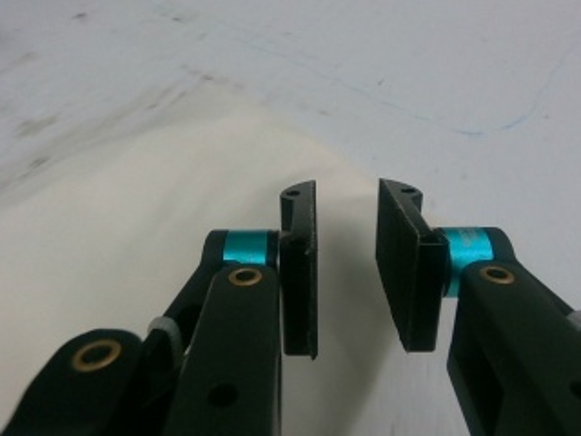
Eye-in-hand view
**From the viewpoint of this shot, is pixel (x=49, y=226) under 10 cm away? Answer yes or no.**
No.

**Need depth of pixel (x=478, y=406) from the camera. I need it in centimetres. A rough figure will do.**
Approx. 7 cm.

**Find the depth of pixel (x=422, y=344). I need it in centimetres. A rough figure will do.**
Approx. 9 cm.

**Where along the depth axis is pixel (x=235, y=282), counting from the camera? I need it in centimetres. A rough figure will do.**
Approx. 7 cm.

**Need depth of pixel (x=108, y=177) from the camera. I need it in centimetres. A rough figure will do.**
Approx. 19 cm.

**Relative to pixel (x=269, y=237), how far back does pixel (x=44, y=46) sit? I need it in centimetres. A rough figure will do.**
Approx. 18 cm.

